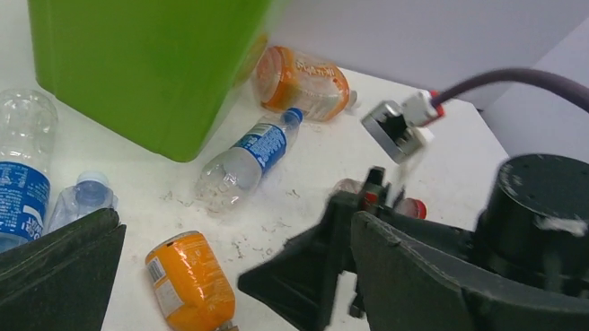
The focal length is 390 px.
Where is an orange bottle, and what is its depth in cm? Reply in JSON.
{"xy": [189, 283], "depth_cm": 34.8}
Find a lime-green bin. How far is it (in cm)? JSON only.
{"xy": [150, 21], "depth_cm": 36.4}
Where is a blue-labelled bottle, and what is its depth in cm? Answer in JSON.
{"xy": [7, 197], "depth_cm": 32.7}
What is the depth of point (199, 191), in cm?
45.1
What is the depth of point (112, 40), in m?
0.395
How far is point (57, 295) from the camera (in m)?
0.100
